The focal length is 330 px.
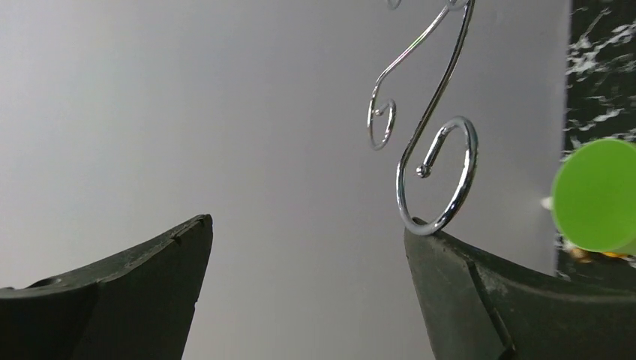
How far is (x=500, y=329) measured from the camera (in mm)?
75

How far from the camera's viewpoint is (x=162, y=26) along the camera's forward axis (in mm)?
500

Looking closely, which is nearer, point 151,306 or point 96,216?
point 151,306

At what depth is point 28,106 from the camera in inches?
19.10

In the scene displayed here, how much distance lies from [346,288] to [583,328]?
1.448 feet

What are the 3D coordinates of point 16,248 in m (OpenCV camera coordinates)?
(-0.432, 0.096, 0.468)

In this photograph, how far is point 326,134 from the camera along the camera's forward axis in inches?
19.44

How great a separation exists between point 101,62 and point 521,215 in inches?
26.89

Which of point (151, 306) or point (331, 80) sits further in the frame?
point (331, 80)

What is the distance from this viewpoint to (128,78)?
0.493 meters

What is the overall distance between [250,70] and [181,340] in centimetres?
45.0

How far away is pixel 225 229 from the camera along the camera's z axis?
1.571ft

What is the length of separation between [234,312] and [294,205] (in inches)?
6.97

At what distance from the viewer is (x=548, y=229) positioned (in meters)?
0.484

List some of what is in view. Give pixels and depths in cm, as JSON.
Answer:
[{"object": "chrome hook curl", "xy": [442, 172], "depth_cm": 49.1}]

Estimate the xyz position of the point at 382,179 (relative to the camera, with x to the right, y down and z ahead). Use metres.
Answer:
(0.106, -0.005, 0.489)

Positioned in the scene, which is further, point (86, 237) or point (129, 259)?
point (86, 237)

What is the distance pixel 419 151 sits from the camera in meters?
0.494
